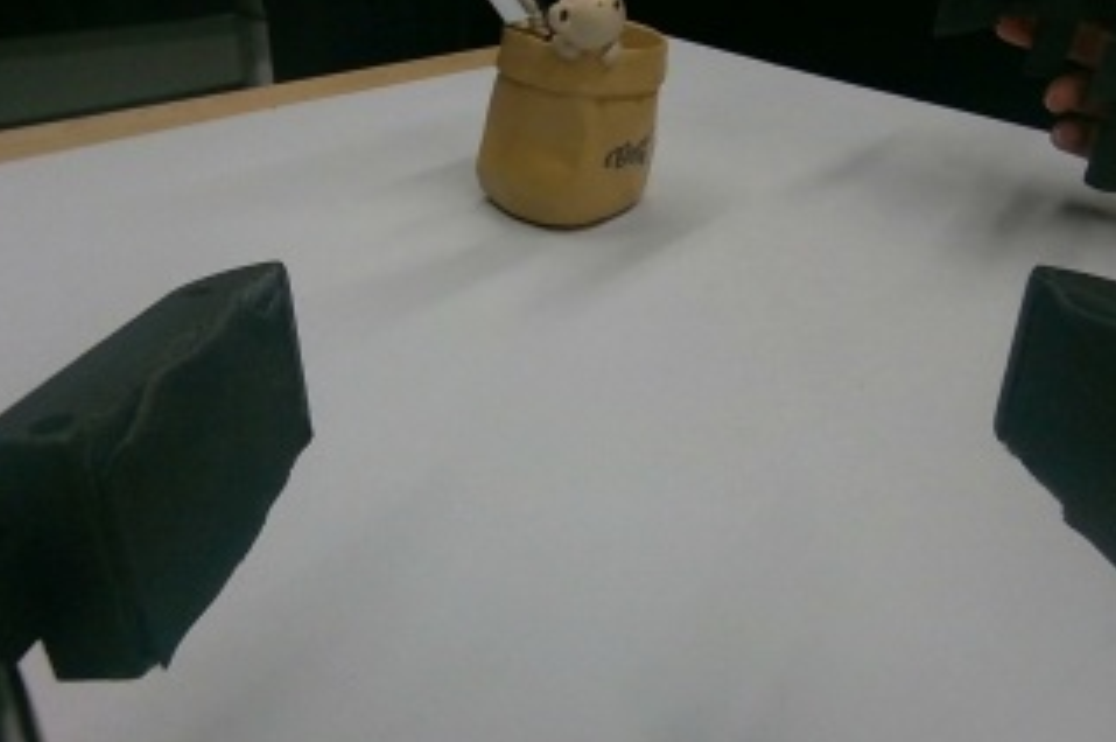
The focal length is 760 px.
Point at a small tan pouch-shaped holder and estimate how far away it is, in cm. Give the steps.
Pixel: (568, 117)
Endpoints: (554, 227), (580, 54)
Apparent size = sqrt((580 - 554)**2 + (227 - 54)**2) = 175 px
Actual size ~ 7.4 cm
Depth = focal length * actual size / apparent size = 760 * 7.4 / 175 = 32.1 cm
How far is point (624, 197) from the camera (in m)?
0.351
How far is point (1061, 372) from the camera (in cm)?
8.1
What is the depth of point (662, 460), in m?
0.222
